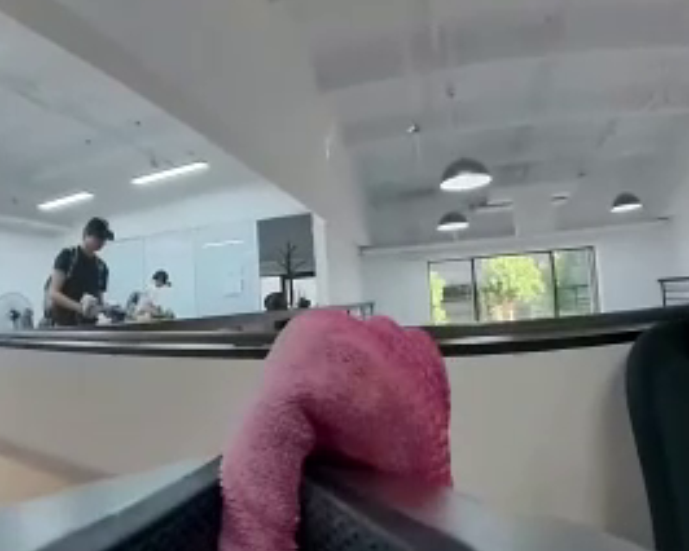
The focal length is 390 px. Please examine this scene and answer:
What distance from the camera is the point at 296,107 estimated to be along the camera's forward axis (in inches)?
137.62

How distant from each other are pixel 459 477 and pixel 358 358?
0.470m

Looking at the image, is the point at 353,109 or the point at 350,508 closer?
the point at 350,508

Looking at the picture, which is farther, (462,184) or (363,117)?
(363,117)

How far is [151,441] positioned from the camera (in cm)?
57.7

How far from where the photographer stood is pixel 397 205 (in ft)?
19.718

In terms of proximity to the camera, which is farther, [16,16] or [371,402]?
[16,16]

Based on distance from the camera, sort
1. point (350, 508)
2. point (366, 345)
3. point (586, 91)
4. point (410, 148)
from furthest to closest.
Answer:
point (410, 148) → point (586, 91) → point (366, 345) → point (350, 508)

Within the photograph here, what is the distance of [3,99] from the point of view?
311.2cm

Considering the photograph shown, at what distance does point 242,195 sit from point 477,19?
3526 millimetres

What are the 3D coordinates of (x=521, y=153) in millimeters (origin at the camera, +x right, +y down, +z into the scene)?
(2669, -1771, 5620)

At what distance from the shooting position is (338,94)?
165.33 inches

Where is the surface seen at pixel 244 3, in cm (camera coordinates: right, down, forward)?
(-65.4, -197.5, 242.5)

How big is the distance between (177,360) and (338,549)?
0.563 metres

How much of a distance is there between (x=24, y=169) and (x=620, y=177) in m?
9.694

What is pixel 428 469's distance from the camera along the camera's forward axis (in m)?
0.102

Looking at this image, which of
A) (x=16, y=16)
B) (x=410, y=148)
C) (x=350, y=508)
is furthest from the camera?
(x=410, y=148)

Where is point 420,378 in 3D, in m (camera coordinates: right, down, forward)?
(0.021, 0.027, 0.104)

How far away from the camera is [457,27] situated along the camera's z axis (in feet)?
11.062

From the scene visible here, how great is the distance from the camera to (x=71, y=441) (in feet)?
2.037

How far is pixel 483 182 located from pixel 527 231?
8.239ft

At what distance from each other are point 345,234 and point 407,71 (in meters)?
2.481

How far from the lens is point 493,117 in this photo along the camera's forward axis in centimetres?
493.6
